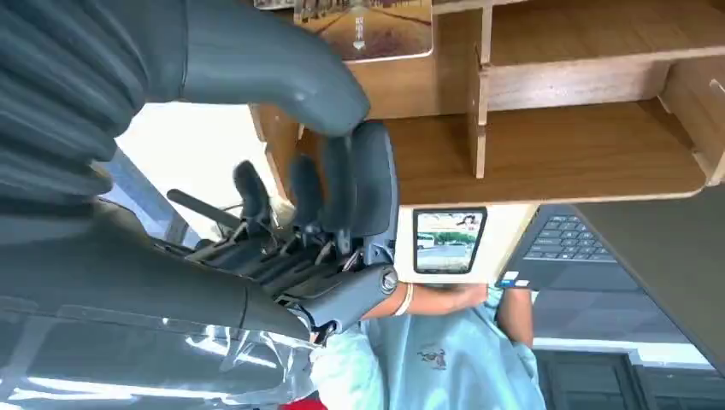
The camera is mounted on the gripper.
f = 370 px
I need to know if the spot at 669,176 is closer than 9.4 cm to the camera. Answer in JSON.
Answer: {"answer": false}
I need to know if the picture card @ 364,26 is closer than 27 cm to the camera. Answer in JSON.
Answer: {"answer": true}
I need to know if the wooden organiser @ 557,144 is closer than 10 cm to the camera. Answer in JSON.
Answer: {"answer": false}
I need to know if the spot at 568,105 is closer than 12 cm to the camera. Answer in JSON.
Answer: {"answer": false}
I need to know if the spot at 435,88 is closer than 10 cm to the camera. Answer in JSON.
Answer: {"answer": false}
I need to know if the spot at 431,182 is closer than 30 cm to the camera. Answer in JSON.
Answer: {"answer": true}
